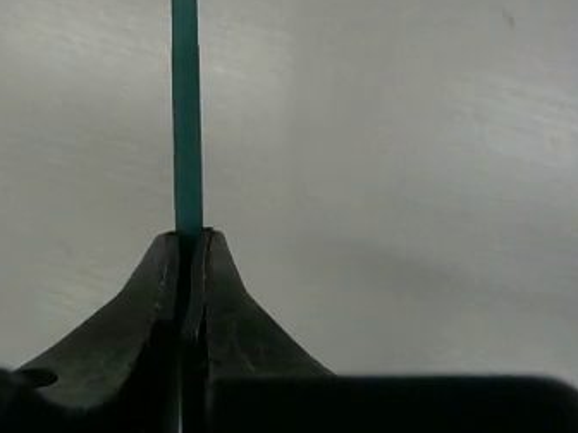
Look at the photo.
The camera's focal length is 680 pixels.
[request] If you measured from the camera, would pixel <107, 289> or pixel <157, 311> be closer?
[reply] pixel <157, 311>
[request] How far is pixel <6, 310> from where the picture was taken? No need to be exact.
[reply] 27 cm
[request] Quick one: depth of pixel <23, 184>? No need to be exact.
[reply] 27 cm
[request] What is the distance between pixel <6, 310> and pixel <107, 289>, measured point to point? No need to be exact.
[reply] 5 cm
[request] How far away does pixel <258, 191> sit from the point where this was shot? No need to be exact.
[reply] 26 cm
